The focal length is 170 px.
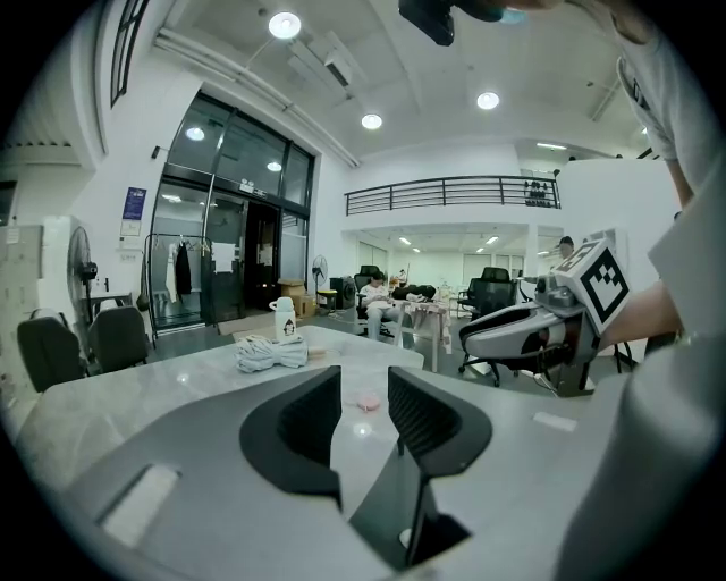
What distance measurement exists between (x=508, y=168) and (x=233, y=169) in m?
6.28

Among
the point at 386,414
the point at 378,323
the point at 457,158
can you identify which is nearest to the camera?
the point at 386,414

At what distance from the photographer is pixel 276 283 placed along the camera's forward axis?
362.7 centimetres

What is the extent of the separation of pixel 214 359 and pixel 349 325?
282.1cm

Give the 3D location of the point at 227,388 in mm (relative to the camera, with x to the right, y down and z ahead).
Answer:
(-347, 261, 321)

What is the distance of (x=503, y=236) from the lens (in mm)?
4317

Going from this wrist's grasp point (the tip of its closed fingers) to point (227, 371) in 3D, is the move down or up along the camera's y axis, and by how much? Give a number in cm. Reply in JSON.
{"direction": "down", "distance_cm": 20.0}

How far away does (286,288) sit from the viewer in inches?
139.95

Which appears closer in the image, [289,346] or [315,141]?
[289,346]

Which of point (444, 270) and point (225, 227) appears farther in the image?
point (444, 270)

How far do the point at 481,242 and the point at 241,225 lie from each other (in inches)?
278.09

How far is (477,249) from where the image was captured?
6527mm

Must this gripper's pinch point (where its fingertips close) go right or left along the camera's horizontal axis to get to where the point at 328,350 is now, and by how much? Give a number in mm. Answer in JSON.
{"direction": "left", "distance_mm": 148}

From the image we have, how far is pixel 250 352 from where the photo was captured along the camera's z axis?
404 millimetres

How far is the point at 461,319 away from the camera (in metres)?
3.58

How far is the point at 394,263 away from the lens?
7.68 m

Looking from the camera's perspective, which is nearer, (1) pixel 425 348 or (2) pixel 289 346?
(2) pixel 289 346

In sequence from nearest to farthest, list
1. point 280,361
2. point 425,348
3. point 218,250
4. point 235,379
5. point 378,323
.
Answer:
point 235,379
point 280,361
point 378,323
point 425,348
point 218,250

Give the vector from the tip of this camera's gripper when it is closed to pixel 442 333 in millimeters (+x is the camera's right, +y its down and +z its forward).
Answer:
(702, 388, 1352)

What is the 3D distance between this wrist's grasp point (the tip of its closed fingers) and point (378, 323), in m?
1.93

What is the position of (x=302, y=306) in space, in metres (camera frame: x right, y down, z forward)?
(-1.308, 0.452, 3.395)

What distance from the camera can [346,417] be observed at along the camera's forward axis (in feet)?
0.99

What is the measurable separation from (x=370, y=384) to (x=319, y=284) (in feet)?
13.50

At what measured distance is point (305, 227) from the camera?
4.37 meters

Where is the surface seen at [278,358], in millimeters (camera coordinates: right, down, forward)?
(-262, 220, 459)

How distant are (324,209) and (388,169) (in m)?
2.25

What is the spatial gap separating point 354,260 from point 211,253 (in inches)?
170.20
